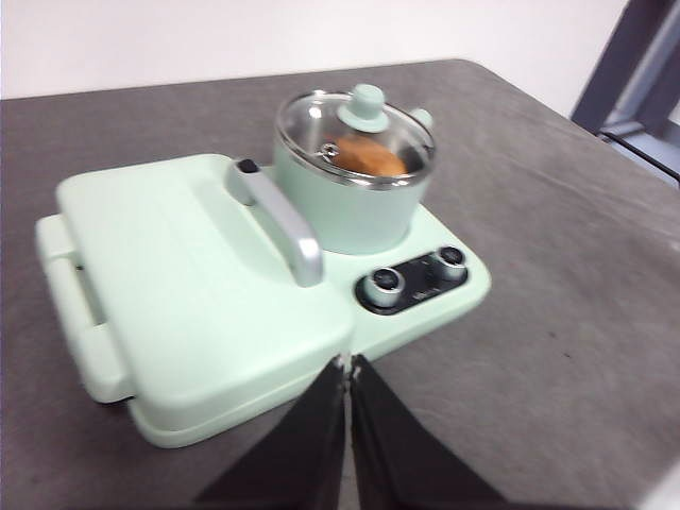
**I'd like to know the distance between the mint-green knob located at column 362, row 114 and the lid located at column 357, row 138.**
Around 3.0 centimetres

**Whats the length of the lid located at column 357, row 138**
Around 15.6 centimetres

